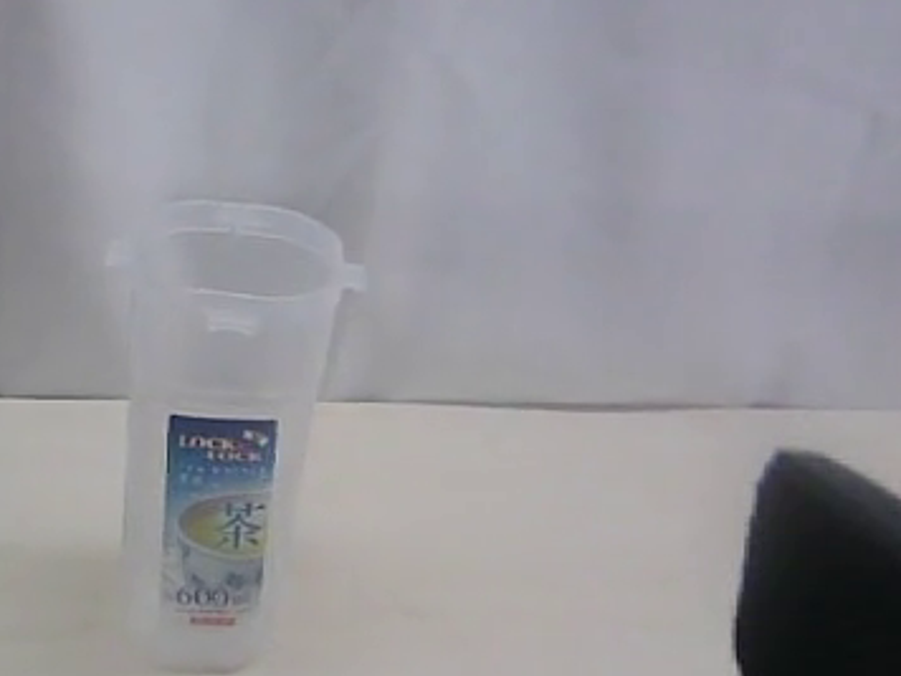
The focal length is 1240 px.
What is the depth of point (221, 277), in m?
0.477
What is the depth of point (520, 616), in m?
0.536
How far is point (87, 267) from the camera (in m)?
0.605
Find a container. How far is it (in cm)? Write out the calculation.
Position in the image: (231, 469)
Edge pixels: (237, 203), (237, 667)
Span in the image = 667 − 203 = 464 px
Physical span ≈ 18.0 cm
Depth = focal length × physical span ÷ span in the image = 1240 × 18.0 ÷ 464 = 48.1 cm
